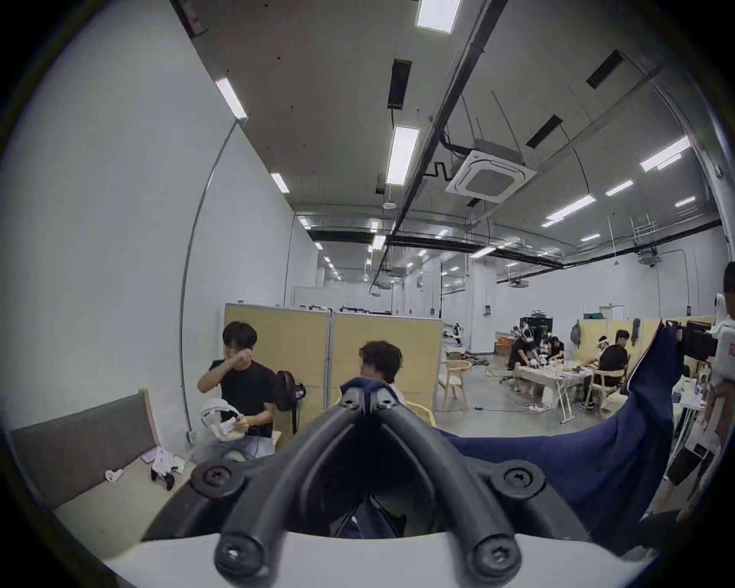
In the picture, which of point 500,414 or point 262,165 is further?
point 500,414

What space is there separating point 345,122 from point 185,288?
14.652ft

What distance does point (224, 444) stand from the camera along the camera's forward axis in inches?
37.23

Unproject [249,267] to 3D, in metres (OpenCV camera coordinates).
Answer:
(-1.353, -0.316, 2.242)

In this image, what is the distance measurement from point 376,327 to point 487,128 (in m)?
4.627

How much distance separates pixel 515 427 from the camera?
2.075m

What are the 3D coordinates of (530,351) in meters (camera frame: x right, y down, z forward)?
(3.333, 1.167, 3.547)

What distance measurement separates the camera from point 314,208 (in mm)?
7031

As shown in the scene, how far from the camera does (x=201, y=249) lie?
1.384 meters

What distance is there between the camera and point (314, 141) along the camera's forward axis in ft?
14.001

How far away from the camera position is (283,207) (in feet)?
10.180

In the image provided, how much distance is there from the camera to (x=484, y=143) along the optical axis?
204.9 cm

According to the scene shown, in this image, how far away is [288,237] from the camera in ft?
11.421

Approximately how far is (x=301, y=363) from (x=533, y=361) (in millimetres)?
4114

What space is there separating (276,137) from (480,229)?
6633 millimetres

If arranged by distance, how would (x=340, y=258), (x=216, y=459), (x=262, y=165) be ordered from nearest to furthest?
(x=216, y=459) < (x=262, y=165) < (x=340, y=258)

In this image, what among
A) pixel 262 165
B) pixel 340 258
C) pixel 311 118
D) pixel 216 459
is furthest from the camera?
pixel 340 258

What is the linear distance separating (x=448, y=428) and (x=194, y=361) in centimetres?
287.8

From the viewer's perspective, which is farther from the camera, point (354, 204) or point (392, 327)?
point (354, 204)

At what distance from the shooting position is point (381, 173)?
5481 millimetres

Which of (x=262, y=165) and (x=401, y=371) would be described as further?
(x=262, y=165)

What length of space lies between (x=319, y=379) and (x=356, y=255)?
553.7cm

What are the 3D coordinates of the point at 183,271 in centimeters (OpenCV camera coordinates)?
(-133.5, -17.0, 120.6)
